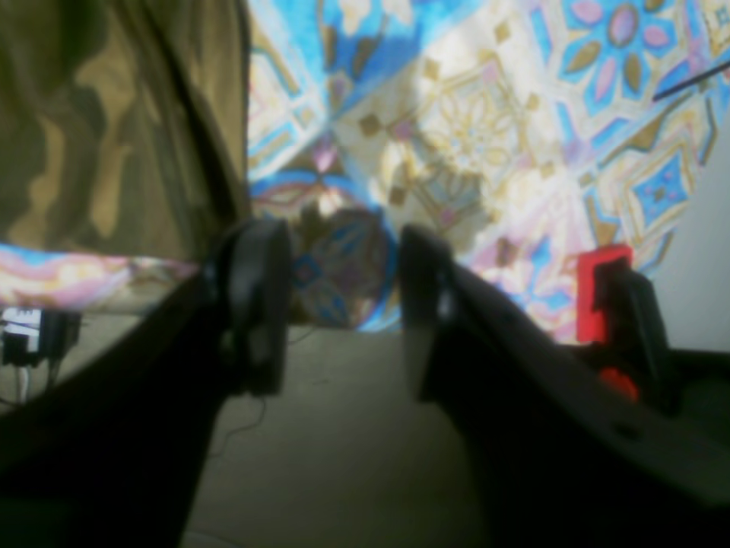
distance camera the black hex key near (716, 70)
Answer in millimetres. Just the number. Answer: 221
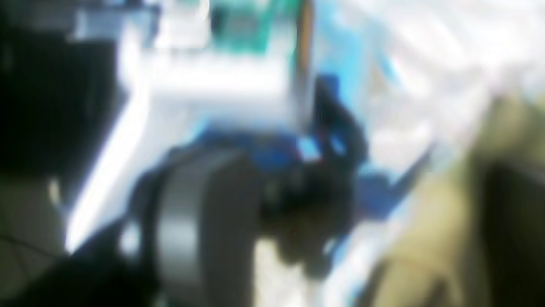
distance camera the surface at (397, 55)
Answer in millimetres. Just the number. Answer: 224
